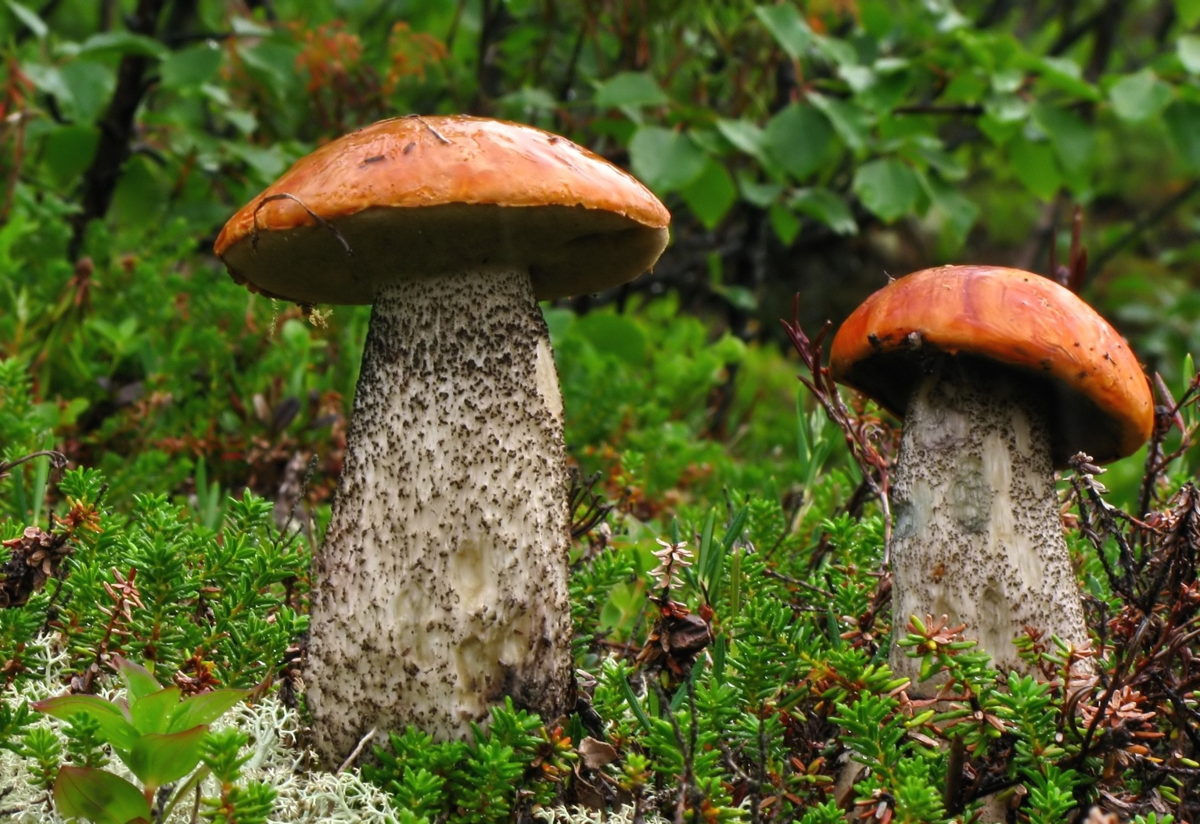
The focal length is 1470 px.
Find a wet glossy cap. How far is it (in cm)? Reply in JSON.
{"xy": [442, 214], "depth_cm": 36.8}
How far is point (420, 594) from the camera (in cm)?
38.2
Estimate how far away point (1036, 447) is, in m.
0.40
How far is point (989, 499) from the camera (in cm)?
39.6
